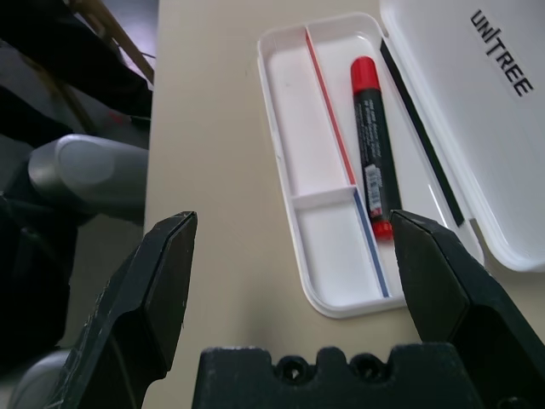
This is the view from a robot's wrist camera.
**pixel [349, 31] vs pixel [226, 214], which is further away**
pixel [349, 31]

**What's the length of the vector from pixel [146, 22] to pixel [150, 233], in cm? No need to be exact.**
161 centimetres

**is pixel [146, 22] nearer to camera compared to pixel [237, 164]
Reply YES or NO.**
NO

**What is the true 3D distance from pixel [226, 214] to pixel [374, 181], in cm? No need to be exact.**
8 centimetres

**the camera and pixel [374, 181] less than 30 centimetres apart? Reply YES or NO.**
YES

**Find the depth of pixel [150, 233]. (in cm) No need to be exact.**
10 centimetres

